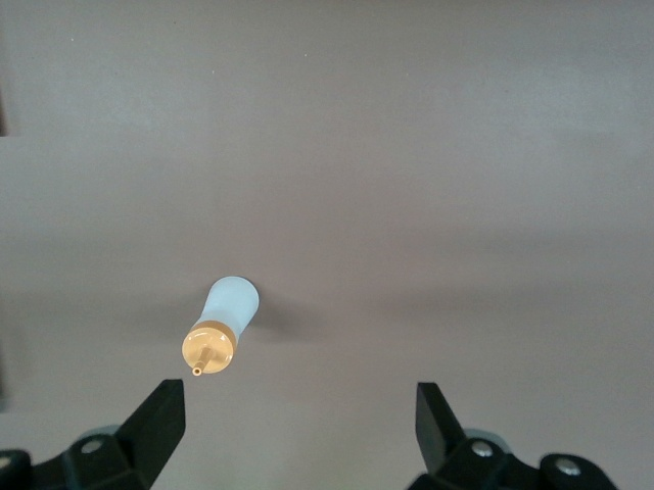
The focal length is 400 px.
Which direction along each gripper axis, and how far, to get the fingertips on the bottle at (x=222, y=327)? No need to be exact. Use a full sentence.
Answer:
The hand-frame displacement from the fingertips to the bottle at (x=222, y=327) is 4 in to the left, 2 in down and 10 in forward.
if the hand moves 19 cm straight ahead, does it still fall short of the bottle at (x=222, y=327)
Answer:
yes
